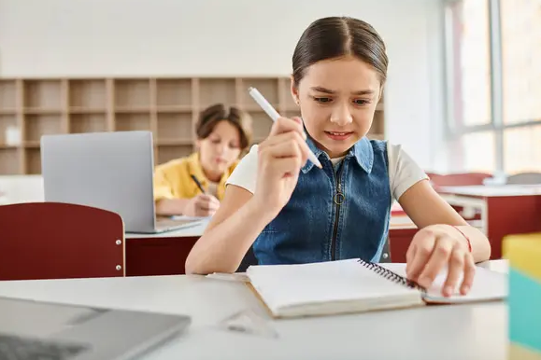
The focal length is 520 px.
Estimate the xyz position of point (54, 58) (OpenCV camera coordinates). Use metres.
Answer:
(-2.38, -1.35, 5.69)

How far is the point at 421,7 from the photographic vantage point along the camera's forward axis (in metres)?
6.22

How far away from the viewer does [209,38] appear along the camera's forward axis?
232 inches

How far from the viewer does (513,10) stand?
4.88 meters

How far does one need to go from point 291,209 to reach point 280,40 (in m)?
5.08

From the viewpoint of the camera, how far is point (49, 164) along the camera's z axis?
1.59 metres

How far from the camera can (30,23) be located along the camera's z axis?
5678 millimetres

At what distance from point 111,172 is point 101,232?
0.32 metres

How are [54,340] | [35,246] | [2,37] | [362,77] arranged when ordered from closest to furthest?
[54,340], [362,77], [35,246], [2,37]

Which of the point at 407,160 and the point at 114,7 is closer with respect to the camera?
the point at 407,160

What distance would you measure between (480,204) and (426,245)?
1916 millimetres

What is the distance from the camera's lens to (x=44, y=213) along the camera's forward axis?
4.22 ft

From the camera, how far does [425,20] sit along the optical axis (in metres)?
6.22

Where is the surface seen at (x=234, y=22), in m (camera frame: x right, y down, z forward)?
(-0.42, -1.81, 5.93)

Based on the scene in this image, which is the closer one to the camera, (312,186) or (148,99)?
(312,186)

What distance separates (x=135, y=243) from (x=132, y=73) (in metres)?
4.53

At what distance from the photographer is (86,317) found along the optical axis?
0.60 metres

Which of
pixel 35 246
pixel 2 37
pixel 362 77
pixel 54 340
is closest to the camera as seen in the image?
pixel 54 340

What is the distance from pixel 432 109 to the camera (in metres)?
6.23

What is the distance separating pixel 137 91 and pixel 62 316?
5.49 metres

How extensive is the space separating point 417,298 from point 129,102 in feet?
18.2

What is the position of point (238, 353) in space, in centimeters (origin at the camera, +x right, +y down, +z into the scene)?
(-3, 18, 53)

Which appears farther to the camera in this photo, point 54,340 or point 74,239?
point 74,239
